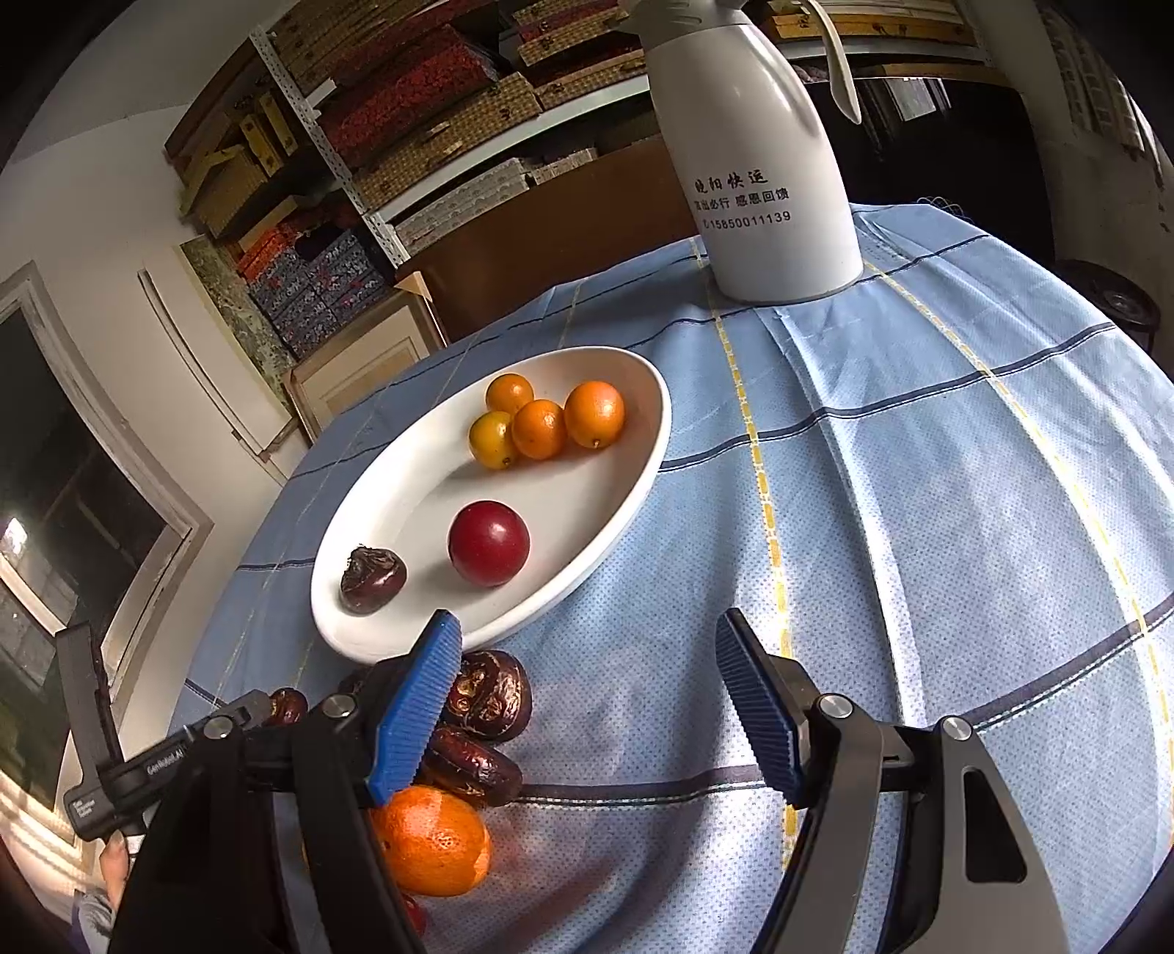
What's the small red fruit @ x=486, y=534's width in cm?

Roughly 4.0 centimeters

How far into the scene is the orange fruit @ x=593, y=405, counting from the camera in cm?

Roughly 25.4 centimeters

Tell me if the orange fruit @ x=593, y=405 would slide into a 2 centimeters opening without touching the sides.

No

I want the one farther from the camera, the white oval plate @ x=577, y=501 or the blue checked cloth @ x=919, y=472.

The white oval plate

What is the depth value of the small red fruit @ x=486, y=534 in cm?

Roughly 20.7 centimeters

